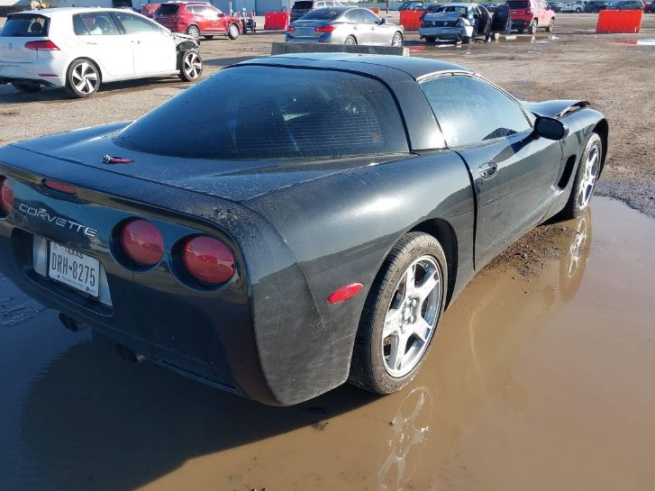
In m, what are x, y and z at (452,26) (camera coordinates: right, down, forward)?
(4.81, -8.42, 22.92)

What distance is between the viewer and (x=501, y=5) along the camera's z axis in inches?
1125

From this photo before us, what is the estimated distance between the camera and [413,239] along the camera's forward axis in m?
2.56

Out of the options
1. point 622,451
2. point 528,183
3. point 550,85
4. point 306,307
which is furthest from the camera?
point 550,85

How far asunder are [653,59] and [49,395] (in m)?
19.3

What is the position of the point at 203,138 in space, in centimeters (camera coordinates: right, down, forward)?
(-56, -49, 268)

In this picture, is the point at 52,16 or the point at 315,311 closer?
the point at 315,311

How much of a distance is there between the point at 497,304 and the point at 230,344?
6.96 ft

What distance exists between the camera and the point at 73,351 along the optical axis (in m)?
3.01

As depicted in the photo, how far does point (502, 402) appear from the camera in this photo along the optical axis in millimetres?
2731

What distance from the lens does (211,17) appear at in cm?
2554

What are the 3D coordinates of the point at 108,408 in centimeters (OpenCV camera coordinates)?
(-96, 71, 260)

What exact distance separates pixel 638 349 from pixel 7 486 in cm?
300

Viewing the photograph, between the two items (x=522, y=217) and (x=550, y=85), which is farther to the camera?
(x=550, y=85)

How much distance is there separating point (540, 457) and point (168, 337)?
1.54 meters

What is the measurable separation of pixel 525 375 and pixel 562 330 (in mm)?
565

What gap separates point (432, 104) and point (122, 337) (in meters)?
1.86

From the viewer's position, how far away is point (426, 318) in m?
2.88

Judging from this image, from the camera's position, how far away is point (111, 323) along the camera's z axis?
7.45 feet

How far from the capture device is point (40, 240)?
2486 mm

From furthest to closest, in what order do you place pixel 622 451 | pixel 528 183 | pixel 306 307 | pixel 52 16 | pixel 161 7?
pixel 161 7 > pixel 52 16 > pixel 528 183 > pixel 622 451 > pixel 306 307

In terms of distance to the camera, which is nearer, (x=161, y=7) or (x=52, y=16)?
(x=52, y=16)

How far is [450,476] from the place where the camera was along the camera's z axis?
231cm
